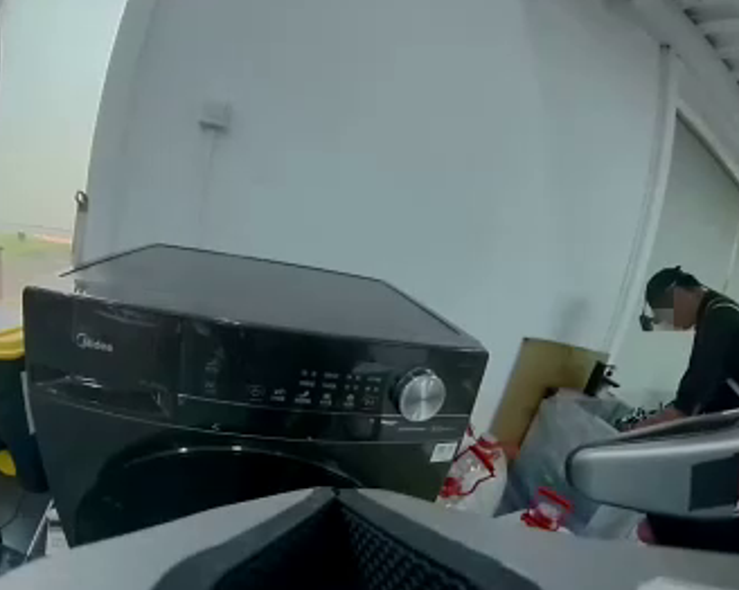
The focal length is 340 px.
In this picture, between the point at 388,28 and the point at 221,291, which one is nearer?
the point at 221,291

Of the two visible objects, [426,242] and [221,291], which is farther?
[426,242]

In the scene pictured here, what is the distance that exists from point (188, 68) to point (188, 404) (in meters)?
1.01

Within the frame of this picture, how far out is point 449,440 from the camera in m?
0.45

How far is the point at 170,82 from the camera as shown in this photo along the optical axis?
833mm

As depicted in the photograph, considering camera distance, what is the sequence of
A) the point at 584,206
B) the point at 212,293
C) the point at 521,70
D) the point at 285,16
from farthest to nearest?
the point at 584,206 → the point at 521,70 → the point at 285,16 → the point at 212,293

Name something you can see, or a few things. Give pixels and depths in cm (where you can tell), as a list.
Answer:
- person (710, 350)
- machine (242, 379): 33.7 cm

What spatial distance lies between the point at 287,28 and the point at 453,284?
101.3cm

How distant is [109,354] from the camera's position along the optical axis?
0.974ft

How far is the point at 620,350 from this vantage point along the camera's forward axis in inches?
61.59

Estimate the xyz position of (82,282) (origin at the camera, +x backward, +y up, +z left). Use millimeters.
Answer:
(-325, 22, 342)

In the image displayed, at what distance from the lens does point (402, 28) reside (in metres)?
0.99

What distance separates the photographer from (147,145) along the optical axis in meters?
0.85

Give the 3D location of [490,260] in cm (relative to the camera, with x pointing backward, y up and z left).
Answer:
(-125.1, 13.2, -44.8)

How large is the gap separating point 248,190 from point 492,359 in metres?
1.11

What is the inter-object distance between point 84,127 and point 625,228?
2.29 m

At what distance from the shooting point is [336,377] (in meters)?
0.37

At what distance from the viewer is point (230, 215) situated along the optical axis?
97.1 centimetres
